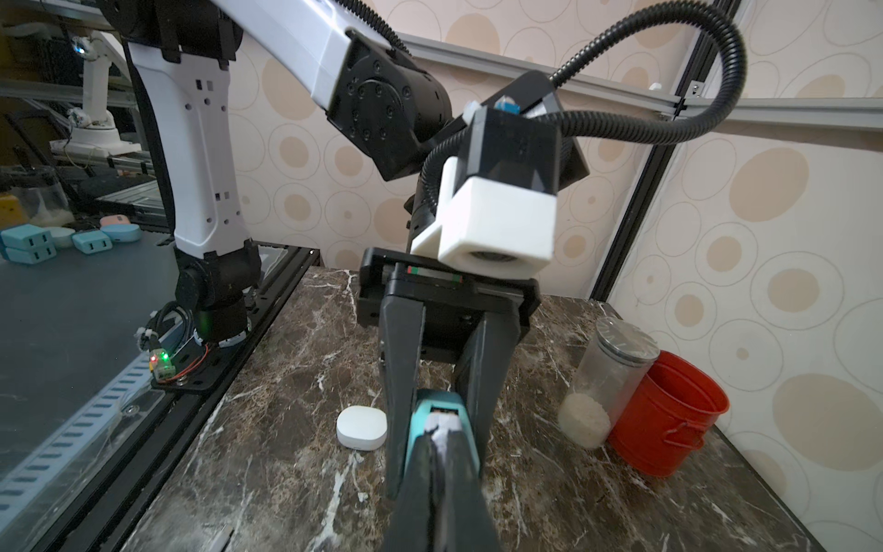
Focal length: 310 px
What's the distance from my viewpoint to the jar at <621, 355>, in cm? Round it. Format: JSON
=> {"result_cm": 34}
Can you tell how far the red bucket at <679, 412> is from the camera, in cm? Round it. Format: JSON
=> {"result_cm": 35}
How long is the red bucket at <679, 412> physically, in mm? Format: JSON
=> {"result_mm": 143}
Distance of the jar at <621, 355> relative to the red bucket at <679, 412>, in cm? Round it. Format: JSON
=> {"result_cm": 9}
